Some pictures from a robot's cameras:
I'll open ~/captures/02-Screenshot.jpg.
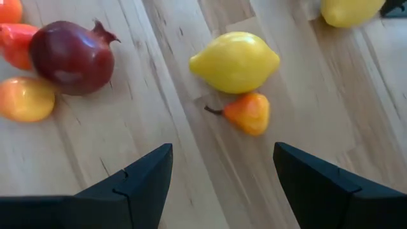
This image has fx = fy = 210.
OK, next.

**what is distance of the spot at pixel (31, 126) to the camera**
approx. 0.156 m

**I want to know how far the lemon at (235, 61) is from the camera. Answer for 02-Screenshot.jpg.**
approx. 0.140 m

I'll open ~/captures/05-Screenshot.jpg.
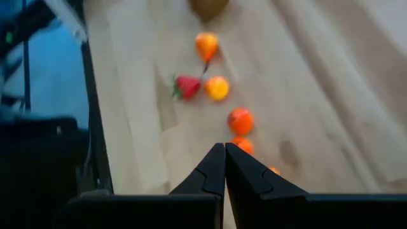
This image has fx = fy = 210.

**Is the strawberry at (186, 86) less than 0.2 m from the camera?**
no

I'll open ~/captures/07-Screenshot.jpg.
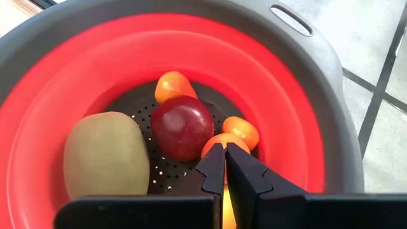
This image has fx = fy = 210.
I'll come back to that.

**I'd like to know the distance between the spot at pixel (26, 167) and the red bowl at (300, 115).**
approx. 0.163 m

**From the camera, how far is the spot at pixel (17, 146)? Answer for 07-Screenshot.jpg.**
approx. 0.110 m

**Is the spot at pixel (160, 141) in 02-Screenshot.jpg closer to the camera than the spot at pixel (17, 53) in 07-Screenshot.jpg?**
no

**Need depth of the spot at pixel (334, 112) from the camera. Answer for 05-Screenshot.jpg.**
approx. 0.230 m

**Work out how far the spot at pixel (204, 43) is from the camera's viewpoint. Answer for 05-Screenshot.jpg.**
approx. 0.279 m

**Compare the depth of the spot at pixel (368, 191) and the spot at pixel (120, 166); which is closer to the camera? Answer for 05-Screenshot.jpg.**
the spot at pixel (368, 191)

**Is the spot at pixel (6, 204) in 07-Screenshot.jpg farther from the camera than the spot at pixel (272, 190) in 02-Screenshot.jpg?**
no

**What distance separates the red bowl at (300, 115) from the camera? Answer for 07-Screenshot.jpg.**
approx. 0.133 m

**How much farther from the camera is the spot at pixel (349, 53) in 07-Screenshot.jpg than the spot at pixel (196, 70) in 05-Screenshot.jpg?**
1.386 m

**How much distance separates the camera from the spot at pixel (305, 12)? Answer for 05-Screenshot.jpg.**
approx. 0.267 m

